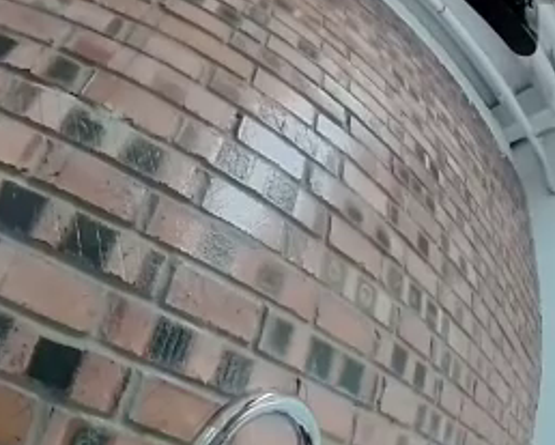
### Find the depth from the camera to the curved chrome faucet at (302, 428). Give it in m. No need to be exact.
About 0.26 metres from the camera.

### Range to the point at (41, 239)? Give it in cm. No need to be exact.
Somewhere near 25 centimetres.

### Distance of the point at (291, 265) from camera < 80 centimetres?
yes

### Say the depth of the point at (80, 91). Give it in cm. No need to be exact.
It's about 33 centimetres away.

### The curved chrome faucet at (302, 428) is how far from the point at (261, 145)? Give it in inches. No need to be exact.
Around 14 inches.

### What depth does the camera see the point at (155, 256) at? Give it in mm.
That's 315 millimetres.

